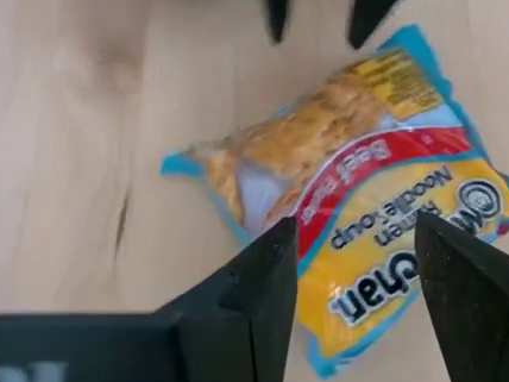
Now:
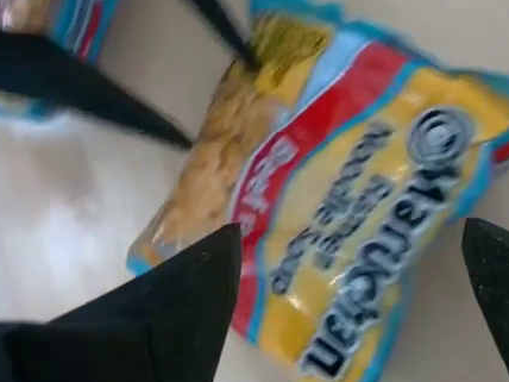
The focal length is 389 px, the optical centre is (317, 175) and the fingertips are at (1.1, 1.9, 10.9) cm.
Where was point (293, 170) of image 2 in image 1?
[381, 167]
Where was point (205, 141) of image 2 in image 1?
[319, 103]
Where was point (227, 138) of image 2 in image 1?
[340, 114]
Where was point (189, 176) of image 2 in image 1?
[292, 123]
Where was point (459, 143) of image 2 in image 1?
[494, 209]
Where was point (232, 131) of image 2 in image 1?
[345, 111]
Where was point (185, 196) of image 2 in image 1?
[282, 137]
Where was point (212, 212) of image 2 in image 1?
[306, 162]
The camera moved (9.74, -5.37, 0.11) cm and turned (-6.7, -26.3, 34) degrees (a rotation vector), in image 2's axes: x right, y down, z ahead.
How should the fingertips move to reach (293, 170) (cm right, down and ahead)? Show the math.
Match in image 1: (381, 167)
Lens distortion: small
With the camera's turn undone = (381, 167) rotated by (6.7, 26.3, -34) degrees = (550, 15)
Parallax in x = 550 - 293 = 257 px
Pixels from centre = 550 - 317 = 233 px
Depth = (focal length * move right - pixels from centre * move ahead) / parallax = (389 * 9.74 - 233 * 0.11) / 257 = (3788.86 - 25.63) / 257 = 3763.23 / 257 = 14.6 cm
Right of the camera = (x - centre x) * depth / focal length = (293 - 317) * 14.6 / 389 = -0.9 cm
Down from the camera = (y - centre y) * depth / focal length = (170 - 175) * 14.6 / 389 = -0.2 cm
From the fingertips = (right, down, depth) - fingertips = (-0.9, -0.2, 14.6) - (1.1, 1.9, 10.9) = (-2.0, -2.1, 3.7) cm
Would closing now pinch that exact spot? no
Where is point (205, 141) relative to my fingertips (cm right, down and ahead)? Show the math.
Match in image 1: (319, 103)
Lens distortion: small
With the camera's turn undone = (319, 103) rotated by (6.7, 26.3, -34) degrees = (440, 5)
Parallax in x = 440 - 205 = 235 px
Pixels from centre = 440 - 317 = 123 px
Depth = (focal length * move right - pixels from centre * move ahead) / parallax = (389 * 9.74 - 123 * 0.11) / 235 = (3788.86 - 13.53) / 235 = 3775.33 / 235 = 16.1 cm
Right of the camera = (x - centre x) * depth / focal length = (205 - 317) * 16.1 / 389 = -4.6 cm
Down from the camera = (y - centre y) * depth / focal length = (141 - 175) * 16.1 / 389 = -1.4 cm
From the fingertips = (right, down, depth) - fingertips = (-4.6, -1.4, 16.1) - (1.1, 1.9, 10.9) = (-5.7, -3.3, 5.2) cm
Would closing now pinch that exact spot? no
